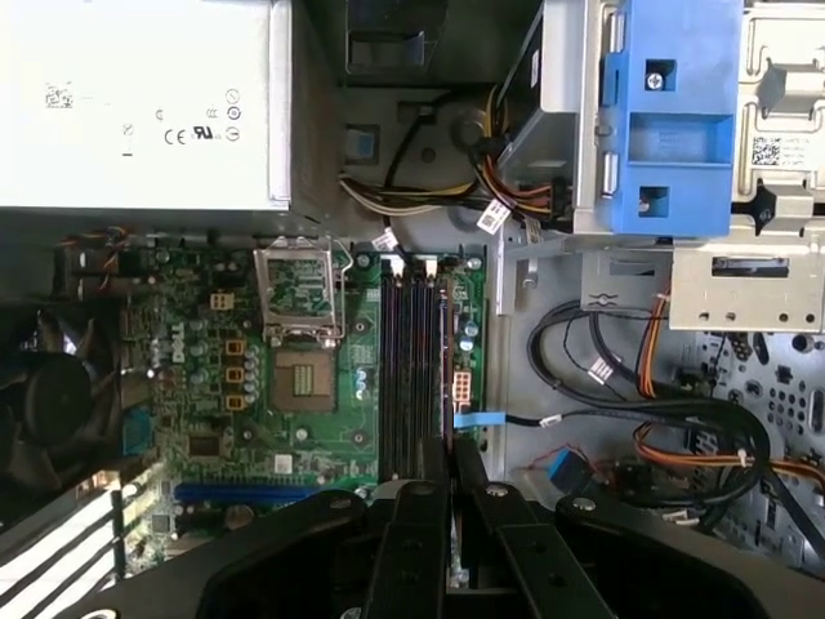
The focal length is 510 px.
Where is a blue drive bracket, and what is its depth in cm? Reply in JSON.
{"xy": [672, 63], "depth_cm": 17.5}
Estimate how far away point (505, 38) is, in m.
0.236
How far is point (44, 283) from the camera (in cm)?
25.8
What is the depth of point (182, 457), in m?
0.344
